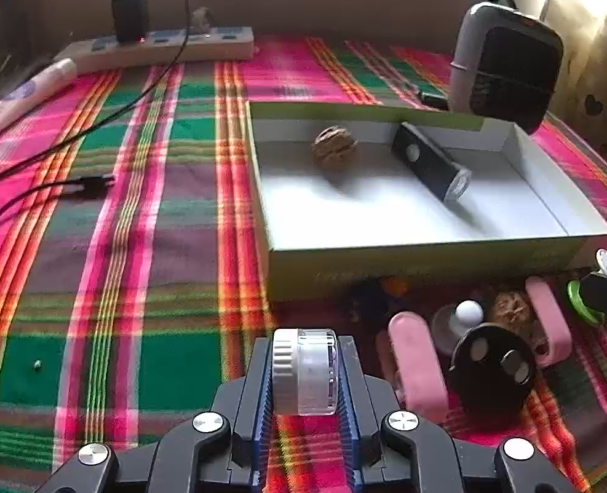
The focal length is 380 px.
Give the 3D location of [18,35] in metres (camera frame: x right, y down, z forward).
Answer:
(-0.411, -0.306, 0.367)

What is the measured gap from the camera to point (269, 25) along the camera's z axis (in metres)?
0.530

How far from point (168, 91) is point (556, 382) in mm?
388

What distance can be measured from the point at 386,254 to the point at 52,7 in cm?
61.6

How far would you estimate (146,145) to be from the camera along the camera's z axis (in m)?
0.261

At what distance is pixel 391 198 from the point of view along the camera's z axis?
246mm

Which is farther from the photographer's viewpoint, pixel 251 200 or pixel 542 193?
pixel 542 193

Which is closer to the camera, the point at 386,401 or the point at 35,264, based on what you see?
the point at 386,401

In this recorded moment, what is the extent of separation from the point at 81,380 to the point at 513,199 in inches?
12.25

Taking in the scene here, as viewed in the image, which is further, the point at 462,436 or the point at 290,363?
the point at 462,436

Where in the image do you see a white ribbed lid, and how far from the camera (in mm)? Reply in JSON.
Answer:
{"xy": [305, 372], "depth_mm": 99}

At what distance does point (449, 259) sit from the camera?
0.583 ft

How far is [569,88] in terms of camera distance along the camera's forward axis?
64.1 centimetres

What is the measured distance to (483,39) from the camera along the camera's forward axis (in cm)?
28.5

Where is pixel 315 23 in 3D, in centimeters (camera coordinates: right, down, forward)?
(1.9, -36.3, 54.1)

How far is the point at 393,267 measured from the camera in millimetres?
174

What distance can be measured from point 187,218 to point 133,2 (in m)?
0.321

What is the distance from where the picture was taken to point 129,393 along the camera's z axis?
0.139 m
